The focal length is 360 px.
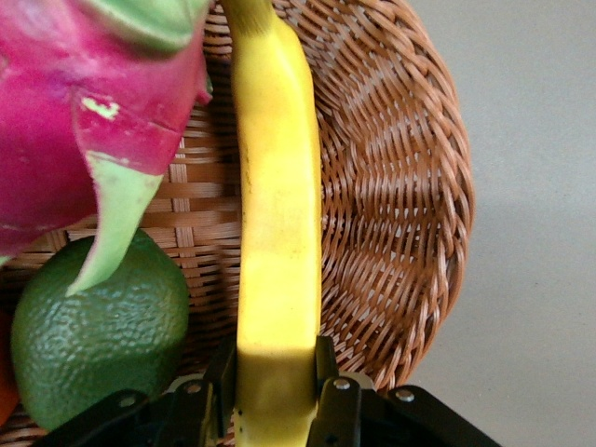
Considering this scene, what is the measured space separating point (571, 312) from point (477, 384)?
9.0 centimetres

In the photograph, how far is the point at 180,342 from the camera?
0.146 m

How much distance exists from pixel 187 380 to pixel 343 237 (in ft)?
0.345

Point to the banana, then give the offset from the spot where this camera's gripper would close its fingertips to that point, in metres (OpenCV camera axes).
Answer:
[277,233], offset (0.003, -0.057, -0.029)

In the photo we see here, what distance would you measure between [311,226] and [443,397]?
0.193m

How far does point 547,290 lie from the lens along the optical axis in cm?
25.8

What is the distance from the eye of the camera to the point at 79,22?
0.076 metres

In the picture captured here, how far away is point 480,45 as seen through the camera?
0.221 m

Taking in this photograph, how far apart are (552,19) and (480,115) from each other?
79 millimetres

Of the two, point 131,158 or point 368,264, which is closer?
point 131,158

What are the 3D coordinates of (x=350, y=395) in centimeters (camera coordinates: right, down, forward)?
(1.6, 5.3, 11.1)

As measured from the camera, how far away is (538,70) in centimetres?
23.2

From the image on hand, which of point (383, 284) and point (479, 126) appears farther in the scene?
point (479, 126)

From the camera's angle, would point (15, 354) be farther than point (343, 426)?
Yes

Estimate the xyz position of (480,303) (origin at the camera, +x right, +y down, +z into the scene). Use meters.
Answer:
(0.124, 0.054, 0.247)

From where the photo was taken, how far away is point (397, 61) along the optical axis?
0.142 m

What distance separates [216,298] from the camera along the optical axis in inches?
7.51

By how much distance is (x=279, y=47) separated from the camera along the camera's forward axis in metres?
0.120
